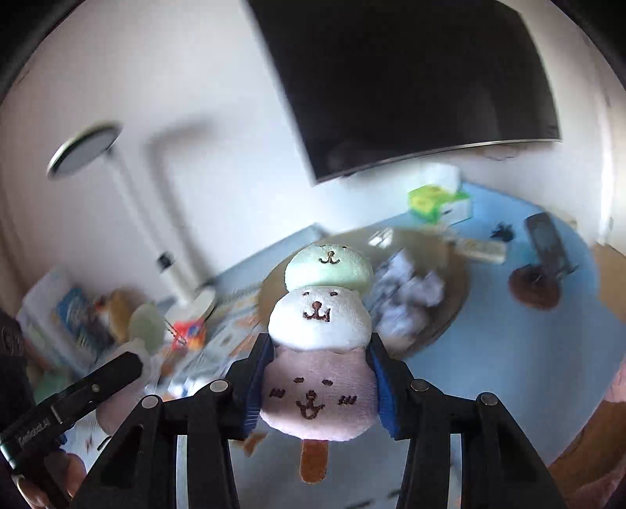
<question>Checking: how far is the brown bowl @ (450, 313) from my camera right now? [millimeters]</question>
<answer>Roughly 206 millimeters.</answer>
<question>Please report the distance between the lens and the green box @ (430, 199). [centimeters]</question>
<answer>Roughly 46.9 centimeters.</answer>
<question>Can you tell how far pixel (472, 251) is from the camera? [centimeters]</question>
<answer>Roughly 35.3 centimeters.</answer>
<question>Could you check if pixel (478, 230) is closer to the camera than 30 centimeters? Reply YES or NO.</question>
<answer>NO.</answer>
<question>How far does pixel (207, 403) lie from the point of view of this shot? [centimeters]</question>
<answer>Roughly 6.7 centimeters.</answer>
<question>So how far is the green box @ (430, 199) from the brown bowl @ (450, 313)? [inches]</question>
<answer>Roughly 14.0 inches.</answer>
